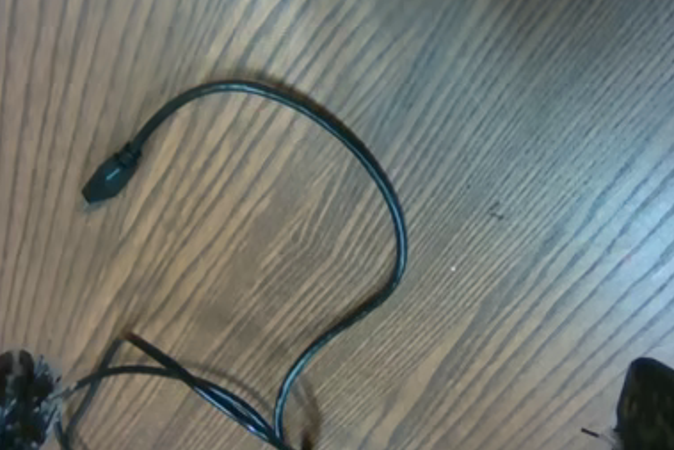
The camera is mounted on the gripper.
For alignment with the black plug, would you move the gripper left or right?
A: right
B: left
B: left
Is the black plug still farther away than 100 mm along the line the tool tip is pointing?
A: Yes
B: No
A: Yes
